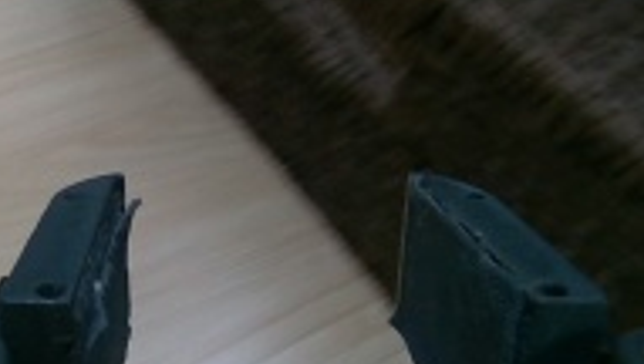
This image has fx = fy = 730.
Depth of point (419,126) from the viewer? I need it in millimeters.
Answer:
Estimated at 223 mm.
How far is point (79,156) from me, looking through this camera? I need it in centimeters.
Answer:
Roughly 27.8 cm from the viewpoint.
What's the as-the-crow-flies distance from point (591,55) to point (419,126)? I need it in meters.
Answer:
Straight line: 0.177 m.
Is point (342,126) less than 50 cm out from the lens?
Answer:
Yes.
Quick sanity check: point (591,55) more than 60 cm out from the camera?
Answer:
No.
